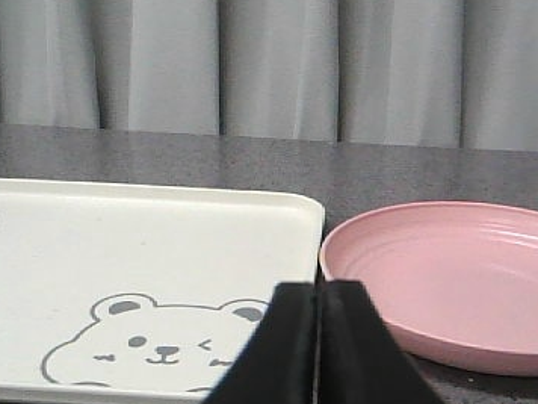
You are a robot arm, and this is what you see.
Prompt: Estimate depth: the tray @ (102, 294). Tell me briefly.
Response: Roughly 0.442 metres.

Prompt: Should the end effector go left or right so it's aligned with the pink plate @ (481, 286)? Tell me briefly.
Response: Hmm, right.

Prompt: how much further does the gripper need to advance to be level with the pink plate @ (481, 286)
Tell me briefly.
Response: Estimated 0.297 metres.

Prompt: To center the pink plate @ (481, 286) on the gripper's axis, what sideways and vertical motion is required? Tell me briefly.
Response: Shift 0.102 metres right and 0.172 metres down.

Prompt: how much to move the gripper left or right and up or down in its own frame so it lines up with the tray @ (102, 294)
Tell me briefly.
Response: Shift 0.125 metres left and 0.166 metres down.

